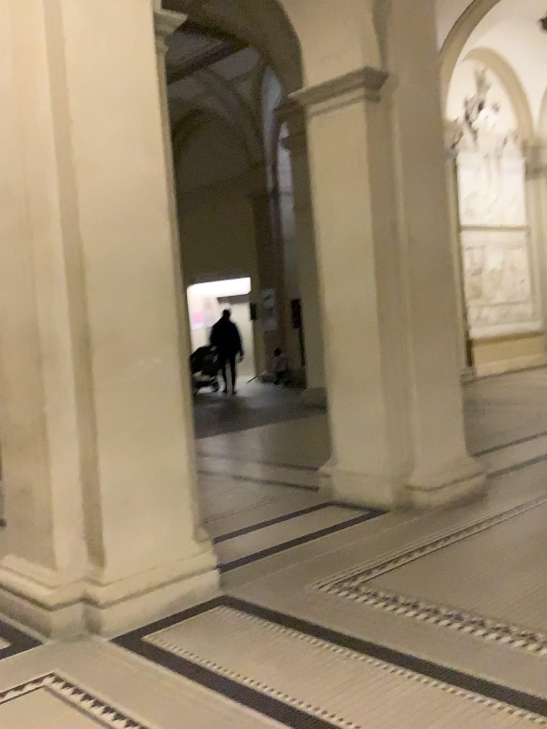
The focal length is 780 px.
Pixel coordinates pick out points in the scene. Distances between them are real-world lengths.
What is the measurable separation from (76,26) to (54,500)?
2344 millimetres

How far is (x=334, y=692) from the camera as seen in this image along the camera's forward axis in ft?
9.58

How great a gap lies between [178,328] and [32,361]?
753 millimetres

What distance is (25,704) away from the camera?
10.0 ft

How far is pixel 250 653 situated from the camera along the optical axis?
331 cm

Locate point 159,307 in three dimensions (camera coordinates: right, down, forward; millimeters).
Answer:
(-586, -296, 3994)

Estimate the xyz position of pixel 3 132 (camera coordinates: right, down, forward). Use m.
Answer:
(-1.34, -1.15, 3.80)

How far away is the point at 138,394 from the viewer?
394cm

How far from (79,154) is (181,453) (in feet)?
5.23

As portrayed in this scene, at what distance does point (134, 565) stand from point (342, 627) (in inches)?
42.6

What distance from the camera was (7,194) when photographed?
3.82 meters

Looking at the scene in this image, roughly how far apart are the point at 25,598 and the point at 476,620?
2.27 m

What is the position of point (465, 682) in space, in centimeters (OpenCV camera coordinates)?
(71, 117, 292)

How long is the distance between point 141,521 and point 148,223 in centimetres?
151

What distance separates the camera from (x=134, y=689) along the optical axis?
10.2 feet

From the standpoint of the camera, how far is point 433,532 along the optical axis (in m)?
4.75

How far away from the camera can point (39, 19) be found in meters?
3.70

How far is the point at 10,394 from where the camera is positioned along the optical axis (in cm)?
399
